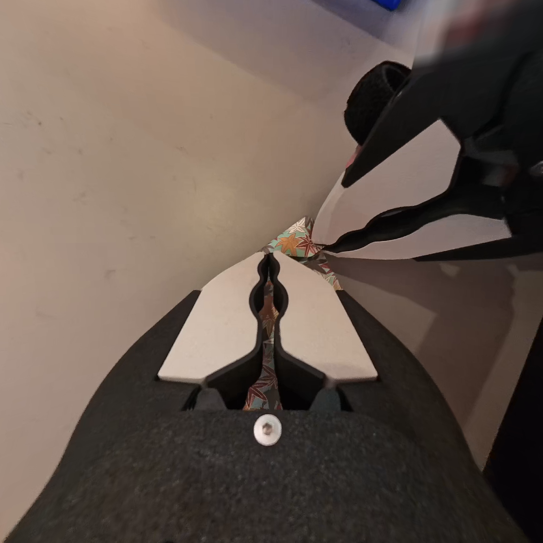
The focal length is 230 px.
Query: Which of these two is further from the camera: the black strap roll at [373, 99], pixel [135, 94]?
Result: pixel [135, 94]
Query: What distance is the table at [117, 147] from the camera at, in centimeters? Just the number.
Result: 16.2
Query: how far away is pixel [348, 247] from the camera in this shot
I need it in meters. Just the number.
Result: 0.136
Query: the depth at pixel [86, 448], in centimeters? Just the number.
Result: 4.9
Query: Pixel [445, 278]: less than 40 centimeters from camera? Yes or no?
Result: yes
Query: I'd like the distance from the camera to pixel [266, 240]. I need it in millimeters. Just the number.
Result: 161
